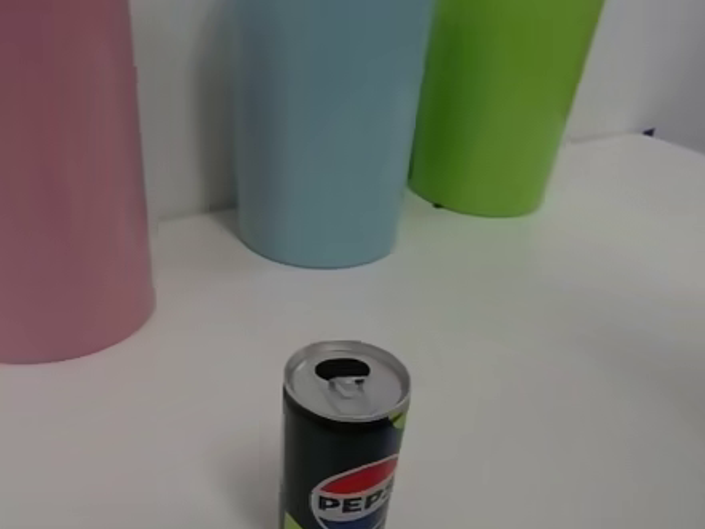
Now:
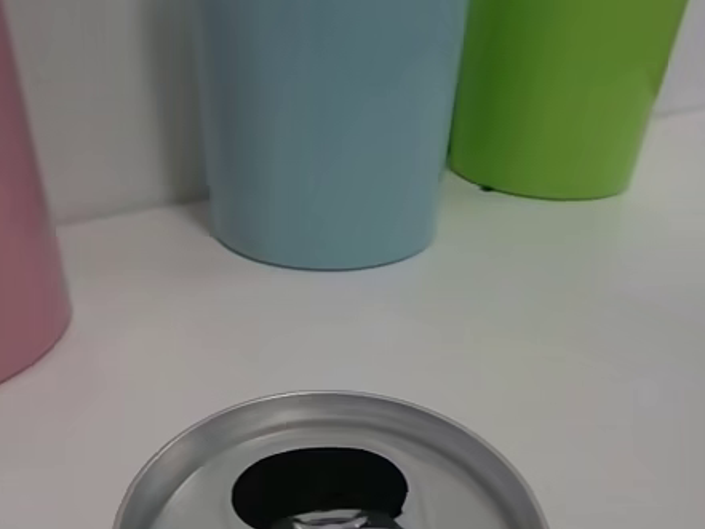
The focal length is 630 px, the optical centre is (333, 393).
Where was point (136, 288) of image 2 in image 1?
[193, 277]
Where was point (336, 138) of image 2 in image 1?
[332, 182]
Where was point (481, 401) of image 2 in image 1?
[420, 356]
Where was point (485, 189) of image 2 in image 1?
[436, 206]
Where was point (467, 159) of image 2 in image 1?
[424, 183]
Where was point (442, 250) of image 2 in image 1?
[402, 254]
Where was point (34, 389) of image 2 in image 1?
[143, 343]
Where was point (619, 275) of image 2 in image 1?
[521, 276]
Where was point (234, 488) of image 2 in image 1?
[315, 367]
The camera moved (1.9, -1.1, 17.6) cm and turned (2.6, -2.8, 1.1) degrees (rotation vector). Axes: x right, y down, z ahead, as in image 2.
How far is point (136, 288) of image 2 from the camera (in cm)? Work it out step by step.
Same point in image 1: (193, 277)
Lens distortion: small
Corrected for the turn = (193, 277) rotated by (-2.6, 2.8, -1.1) degrees = (224, 310)
Parallax in x = 224 - 136 = 88 px
Pixels from centre = 224 - 333 = -109 px
Depth = (focal length * move right - pixels from centre * move ahead) / parallax = (630 * 1.9 - (-109) * 17.6) / 88 = (1197 - (-1918.4)) / 88 = 3115.4 / 88 = 35.4 cm
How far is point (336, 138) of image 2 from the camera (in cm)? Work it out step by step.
Same point in image 1: (332, 182)
Lens distortion: small
Corrected for the turn = (332, 182) rotated by (-2.6, 2.8, -1.1) degrees = (359, 213)
Parallax in y = 213 - 138 = 75 px
Pixels from centre = 213 - 393 = -180 px
Depth = (focal length * move down - pixels from centre * move ahead) / parallax = (630 * (-1.1) - (-180) * 17.6) / 75 = (-693 - (-3168)) / 75 = 2475 / 75 = 33.0 cm
